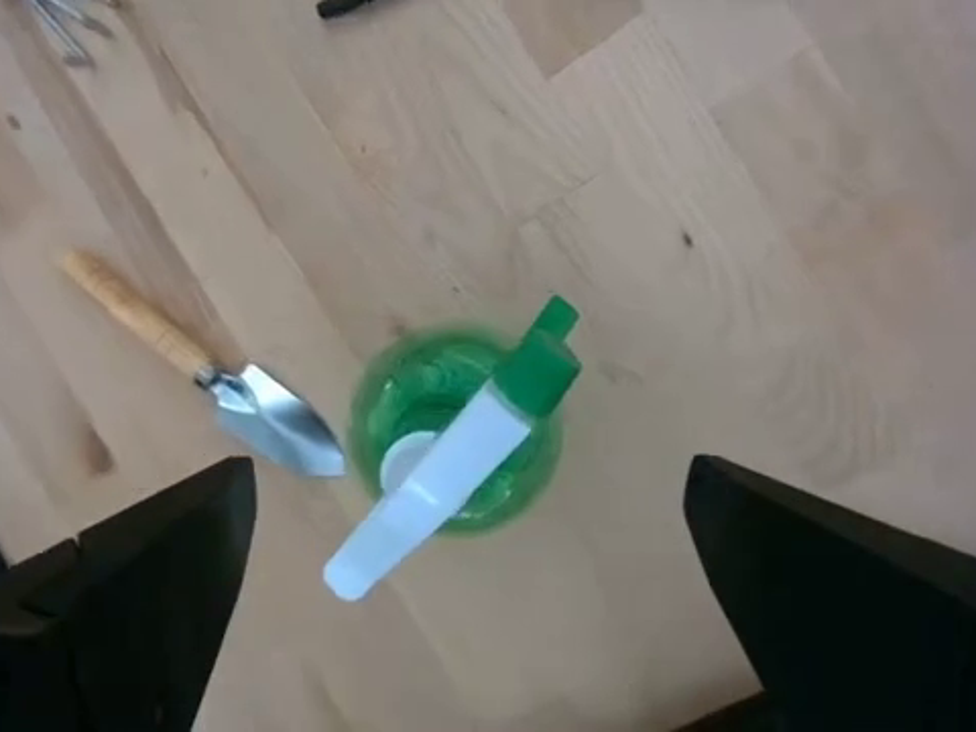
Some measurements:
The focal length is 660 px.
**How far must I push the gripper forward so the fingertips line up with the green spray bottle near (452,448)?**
~2.1 in

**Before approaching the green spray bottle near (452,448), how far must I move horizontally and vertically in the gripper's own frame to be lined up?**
0.1 in to the right and 0.8 in down

